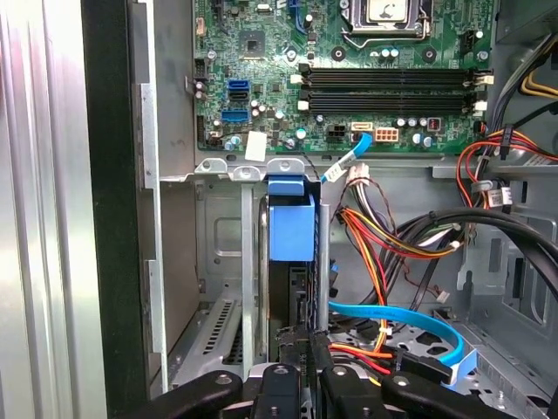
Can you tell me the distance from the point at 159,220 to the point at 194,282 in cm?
16.0

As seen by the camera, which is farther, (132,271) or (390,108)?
(390,108)

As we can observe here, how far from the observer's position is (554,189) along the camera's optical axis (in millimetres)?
216

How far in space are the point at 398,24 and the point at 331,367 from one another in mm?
274

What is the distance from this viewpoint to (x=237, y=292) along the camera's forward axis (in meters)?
0.32

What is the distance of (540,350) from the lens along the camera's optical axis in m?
0.23

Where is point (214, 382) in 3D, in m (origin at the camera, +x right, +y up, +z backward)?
(-0.019, -0.051, -0.104)

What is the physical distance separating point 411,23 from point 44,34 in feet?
1.04

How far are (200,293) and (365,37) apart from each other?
266 mm

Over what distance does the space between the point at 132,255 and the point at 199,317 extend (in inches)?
6.32

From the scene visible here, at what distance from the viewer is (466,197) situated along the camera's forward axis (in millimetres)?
279

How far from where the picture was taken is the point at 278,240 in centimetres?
16.4

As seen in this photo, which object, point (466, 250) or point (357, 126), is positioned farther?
point (357, 126)

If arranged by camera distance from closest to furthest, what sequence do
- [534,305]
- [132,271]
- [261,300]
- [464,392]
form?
[132,271] → [261,300] → [464,392] → [534,305]

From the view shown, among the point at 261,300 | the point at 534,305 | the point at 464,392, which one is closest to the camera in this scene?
the point at 261,300

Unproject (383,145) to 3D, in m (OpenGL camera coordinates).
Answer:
(0.090, 0.059, -0.295)

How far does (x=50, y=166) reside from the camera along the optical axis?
12.50 inches

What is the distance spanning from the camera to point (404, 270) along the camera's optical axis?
0.32 meters

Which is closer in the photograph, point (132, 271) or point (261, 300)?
point (132, 271)

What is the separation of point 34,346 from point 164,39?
32.1 cm

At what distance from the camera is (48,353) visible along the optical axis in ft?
1.12

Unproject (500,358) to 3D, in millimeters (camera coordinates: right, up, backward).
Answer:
(164, -107, -252)

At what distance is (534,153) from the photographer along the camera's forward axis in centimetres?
25.6
